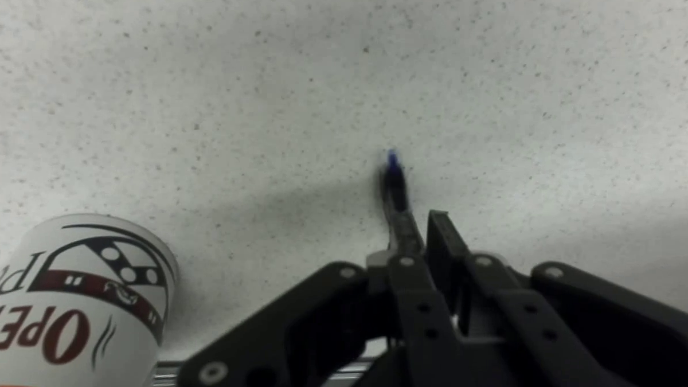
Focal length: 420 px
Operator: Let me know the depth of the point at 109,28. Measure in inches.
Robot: 6.9 in
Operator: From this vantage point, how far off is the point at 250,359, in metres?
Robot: 0.089 m
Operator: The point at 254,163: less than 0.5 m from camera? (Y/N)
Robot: Y
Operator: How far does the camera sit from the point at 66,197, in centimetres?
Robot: 21.6 cm
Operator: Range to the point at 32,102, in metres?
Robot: 0.188 m
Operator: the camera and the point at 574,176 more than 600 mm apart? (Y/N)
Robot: N
